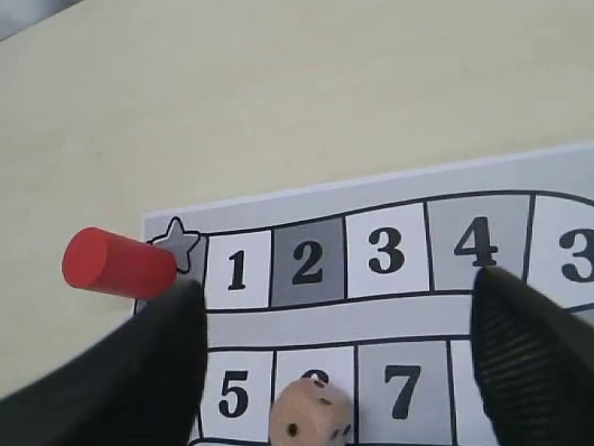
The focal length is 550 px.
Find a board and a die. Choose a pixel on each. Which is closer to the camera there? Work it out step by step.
Board: pixel (337, 282), depth ≈ 28.8 cm
Die: pixel (313, 414), depth ≈ 24.2 cm
Compare the depths: 24.2 < 28.8
Answer: die
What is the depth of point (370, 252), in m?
0.28
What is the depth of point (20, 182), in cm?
44.7
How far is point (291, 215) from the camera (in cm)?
31.5
